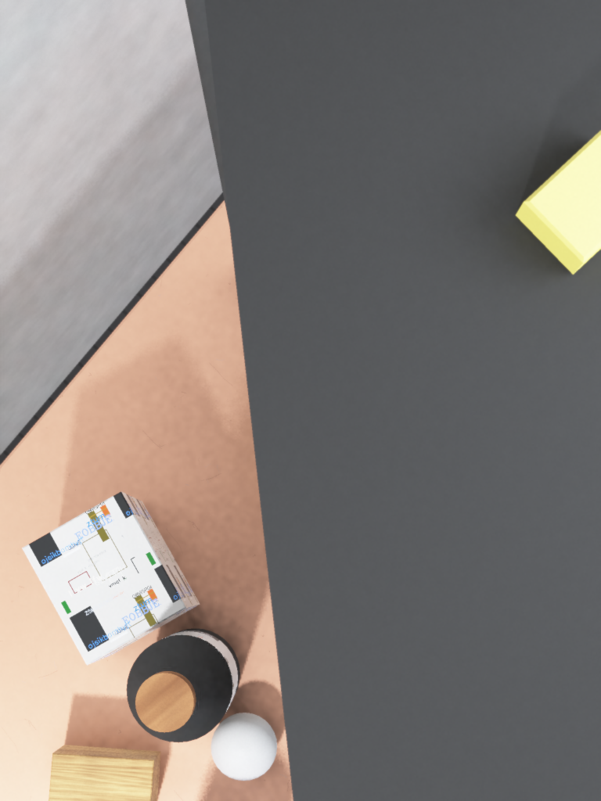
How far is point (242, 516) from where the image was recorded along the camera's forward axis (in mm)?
1023

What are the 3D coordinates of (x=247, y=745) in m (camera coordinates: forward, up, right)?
(0.964, -0.219, -0.033)

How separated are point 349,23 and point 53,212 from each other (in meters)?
0.98

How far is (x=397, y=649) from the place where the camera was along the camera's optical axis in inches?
18.08

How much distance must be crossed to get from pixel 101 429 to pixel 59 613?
0.568ft

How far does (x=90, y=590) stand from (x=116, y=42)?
0.54 meters

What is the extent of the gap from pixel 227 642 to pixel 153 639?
49 mm

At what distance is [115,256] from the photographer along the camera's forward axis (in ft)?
5.71

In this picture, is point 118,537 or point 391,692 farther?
point 118,537

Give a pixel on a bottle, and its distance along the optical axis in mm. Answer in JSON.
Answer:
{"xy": [183, 684], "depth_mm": 783}

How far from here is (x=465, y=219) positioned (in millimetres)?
474

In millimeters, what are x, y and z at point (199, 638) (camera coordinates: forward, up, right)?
(893, -140, -59)

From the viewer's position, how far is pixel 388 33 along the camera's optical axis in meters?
0.48

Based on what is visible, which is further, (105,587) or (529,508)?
(105,587)

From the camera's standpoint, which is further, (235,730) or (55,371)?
(55,371)

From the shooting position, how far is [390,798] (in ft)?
1.49

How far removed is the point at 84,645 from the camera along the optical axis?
0.89m

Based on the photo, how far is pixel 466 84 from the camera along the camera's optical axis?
47.9cm
